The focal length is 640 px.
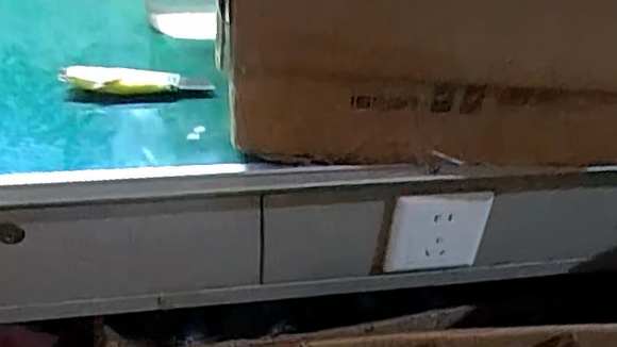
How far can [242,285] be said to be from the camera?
0.54m

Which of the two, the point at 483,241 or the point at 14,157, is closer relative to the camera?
the point at 14,157

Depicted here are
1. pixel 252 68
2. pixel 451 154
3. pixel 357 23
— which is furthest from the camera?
pixel 357 23

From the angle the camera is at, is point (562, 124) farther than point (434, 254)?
No

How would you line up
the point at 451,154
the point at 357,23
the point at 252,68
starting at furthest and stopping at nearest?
the point at 357,23 → the point at 451,154 → the point at 252,68

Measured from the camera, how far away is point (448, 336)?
0.49 metres

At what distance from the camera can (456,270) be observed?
569 mm

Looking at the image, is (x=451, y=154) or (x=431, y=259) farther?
(x=431, y=259)

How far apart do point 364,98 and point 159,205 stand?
17.3 cm

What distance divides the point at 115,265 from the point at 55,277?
0.158 ft

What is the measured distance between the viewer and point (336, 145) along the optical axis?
0.44m

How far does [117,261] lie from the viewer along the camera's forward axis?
502 millimetres

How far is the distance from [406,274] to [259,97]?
0.757 feet

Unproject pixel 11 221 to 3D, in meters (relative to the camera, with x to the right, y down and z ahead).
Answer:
(-0.215, 0.035, 0.463)

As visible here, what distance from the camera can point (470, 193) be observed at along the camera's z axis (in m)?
0.52

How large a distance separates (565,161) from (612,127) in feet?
0.13

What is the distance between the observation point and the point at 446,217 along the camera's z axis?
1.720ft

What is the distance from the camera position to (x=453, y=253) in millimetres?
551

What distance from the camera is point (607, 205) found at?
56.4 centimetres

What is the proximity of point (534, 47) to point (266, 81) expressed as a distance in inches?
14.20

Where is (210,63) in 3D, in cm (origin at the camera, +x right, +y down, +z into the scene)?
(-8.9, -10.0, 57.8)

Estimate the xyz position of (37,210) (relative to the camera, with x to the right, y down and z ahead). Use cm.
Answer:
(-19.3, 2.6, 45.7)

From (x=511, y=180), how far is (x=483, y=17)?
186 millimetres
